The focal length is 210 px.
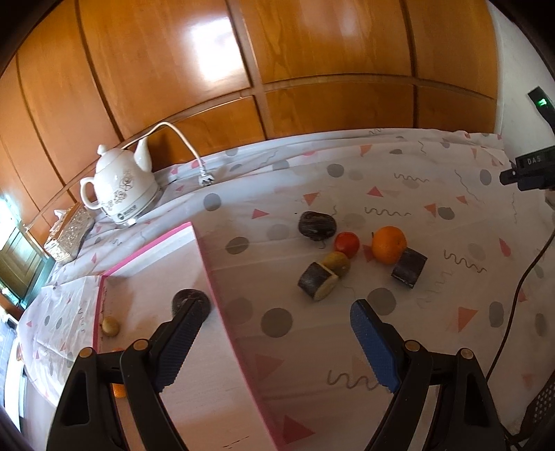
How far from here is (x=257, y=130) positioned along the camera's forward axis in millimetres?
442

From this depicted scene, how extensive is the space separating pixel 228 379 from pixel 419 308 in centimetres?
19.0

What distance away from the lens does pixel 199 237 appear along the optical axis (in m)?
0.29

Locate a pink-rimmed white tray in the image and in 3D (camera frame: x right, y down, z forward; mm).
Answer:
(205,263), at (-79, 24, 228)

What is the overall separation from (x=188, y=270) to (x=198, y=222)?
3.89 inches

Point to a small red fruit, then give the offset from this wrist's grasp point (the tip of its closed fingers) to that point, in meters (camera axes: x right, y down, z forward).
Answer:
[347, 243], offset (0.076, -0.033, 0.089)

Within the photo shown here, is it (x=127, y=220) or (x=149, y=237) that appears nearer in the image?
(x=149, y=237)

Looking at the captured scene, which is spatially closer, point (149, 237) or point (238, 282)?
point (238, 282)

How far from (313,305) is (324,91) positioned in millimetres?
433

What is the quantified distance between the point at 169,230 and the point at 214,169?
0.20 meters

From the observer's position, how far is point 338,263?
7.99 inches

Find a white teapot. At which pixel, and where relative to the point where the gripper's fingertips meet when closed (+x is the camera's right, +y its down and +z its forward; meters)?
(121, 189), offset (-0.324, -0.146, 0.222)

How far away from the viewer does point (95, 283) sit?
0.965 feet

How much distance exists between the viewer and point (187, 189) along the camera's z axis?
1.407ft

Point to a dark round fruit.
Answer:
(187,300)

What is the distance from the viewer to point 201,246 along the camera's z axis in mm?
260

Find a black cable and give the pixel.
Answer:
[516,298]

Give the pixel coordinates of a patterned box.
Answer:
[68,233]

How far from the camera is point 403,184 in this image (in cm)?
30.3

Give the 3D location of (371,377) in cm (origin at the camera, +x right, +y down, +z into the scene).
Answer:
(7.8, 11.1, 13.5)

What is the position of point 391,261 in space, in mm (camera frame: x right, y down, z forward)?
(120, 20, 197)

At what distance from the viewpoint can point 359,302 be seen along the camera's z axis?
0.337 ft

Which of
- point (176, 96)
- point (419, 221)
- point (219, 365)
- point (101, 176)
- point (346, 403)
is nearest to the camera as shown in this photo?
point (346, 403)
